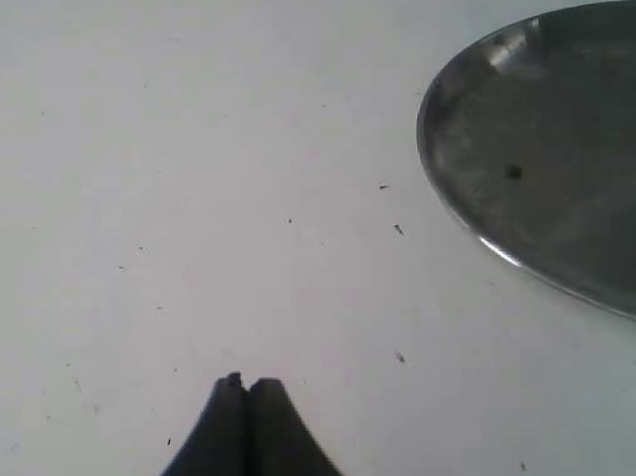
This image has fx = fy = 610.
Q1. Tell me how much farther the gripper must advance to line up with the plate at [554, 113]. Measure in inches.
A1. 9.4 inches

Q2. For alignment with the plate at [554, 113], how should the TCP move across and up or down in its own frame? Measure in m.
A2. right by 0.167 metres; up by 0.029 metres

